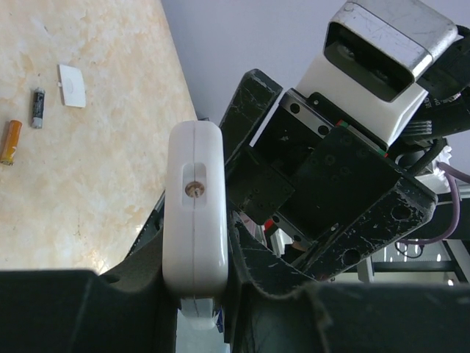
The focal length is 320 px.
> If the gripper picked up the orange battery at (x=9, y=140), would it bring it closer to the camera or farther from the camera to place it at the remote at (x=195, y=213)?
Closer.
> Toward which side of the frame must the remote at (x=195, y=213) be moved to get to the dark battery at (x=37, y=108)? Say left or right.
Left.
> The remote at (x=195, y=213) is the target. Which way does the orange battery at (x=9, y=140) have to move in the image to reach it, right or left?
Right.
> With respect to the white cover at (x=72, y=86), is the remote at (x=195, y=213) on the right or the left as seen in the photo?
Right.
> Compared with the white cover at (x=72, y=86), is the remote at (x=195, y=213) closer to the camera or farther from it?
Closer.
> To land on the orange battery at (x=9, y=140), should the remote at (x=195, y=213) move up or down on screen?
Up.
